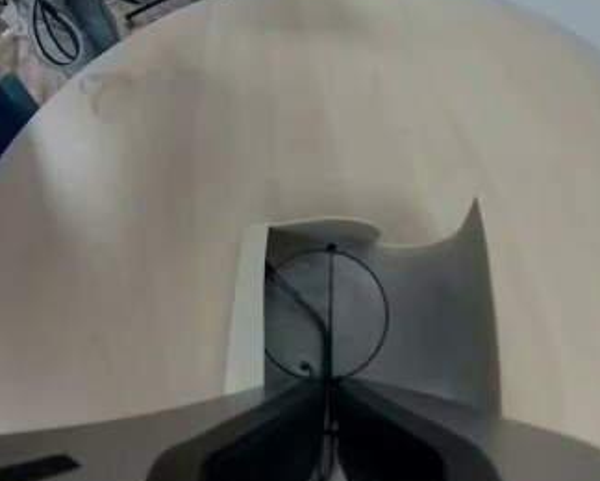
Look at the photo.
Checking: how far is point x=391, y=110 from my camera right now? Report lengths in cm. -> Roughly 16.6 centimetres from the viewpoint.
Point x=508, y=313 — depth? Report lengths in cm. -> The depth is 11.8 centimetres.
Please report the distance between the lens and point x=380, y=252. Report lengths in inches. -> It's about 5.2 inches away.
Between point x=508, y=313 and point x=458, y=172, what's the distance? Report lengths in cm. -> 8.5 centimetres
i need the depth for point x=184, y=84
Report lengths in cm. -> Estimated at 18.2 centimetres.
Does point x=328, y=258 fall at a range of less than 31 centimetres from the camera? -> yes
